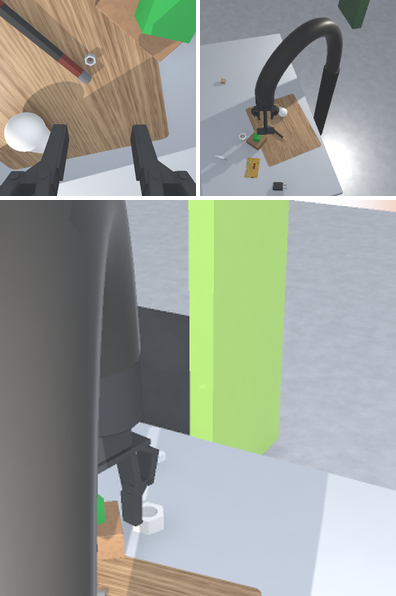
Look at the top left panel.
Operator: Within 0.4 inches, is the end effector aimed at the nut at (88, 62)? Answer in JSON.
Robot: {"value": false}
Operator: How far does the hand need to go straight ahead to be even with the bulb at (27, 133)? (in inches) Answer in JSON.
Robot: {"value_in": 1.3}
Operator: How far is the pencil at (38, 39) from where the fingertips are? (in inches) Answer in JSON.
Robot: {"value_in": 3.5}
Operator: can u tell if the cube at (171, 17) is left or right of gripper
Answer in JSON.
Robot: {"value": "right"}
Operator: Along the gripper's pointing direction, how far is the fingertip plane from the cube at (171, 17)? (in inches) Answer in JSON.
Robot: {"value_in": 0.4}
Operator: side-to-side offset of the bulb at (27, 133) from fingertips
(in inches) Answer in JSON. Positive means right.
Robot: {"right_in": -2.9}
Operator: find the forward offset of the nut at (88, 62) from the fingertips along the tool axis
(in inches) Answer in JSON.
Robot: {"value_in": 2.6}
